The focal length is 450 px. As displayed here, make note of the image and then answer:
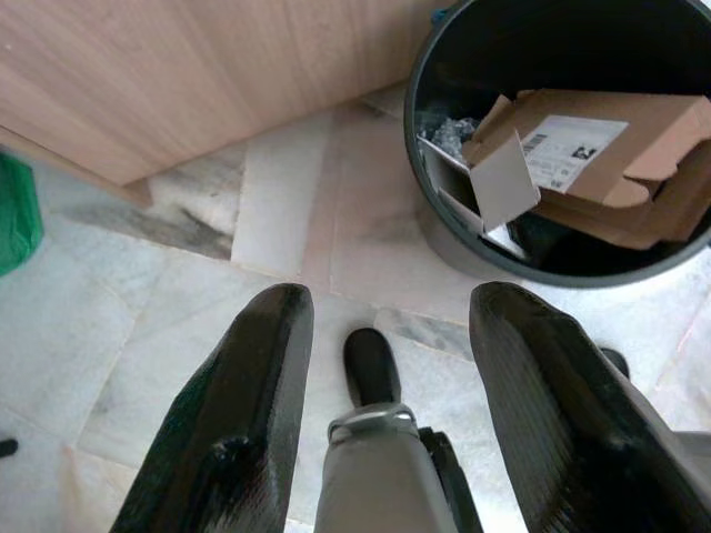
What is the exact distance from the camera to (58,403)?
0.665 m

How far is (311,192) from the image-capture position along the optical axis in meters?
0.670

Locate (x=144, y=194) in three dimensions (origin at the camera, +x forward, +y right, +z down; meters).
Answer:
(0.680, -0.325, -0.109)

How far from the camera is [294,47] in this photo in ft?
1.466

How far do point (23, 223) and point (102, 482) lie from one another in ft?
1.325

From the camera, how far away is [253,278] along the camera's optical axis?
666mm

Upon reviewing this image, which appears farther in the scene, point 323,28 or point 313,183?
point 313,183

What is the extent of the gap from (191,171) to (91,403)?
37.6cm

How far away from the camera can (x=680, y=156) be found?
1.230 feet

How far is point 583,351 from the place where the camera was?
0.068 metres

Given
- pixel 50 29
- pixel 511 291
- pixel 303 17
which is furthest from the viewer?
pixel 303 17

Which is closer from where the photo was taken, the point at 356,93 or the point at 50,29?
the point at 50,29

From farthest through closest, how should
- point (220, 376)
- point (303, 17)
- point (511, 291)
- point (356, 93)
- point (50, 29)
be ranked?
1. point (356, 93)
2. point (303, 17)
3. point (50, 29)
4. point (511, 291)
5. point (220, 376)

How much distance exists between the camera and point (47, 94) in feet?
1.256

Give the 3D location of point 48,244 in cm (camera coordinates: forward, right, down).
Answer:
(69.9, -48.5, -3.4)

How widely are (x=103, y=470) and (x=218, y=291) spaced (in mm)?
305

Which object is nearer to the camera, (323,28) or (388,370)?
(323,28)

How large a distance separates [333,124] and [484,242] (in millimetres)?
360

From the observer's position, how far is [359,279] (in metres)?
0.652

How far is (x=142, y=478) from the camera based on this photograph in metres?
0.056

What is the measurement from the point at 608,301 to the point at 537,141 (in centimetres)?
28.0

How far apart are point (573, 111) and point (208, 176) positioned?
50.6cm

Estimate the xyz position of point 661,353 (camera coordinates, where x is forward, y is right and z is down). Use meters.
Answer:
(0.620, 0.418, 0.120)
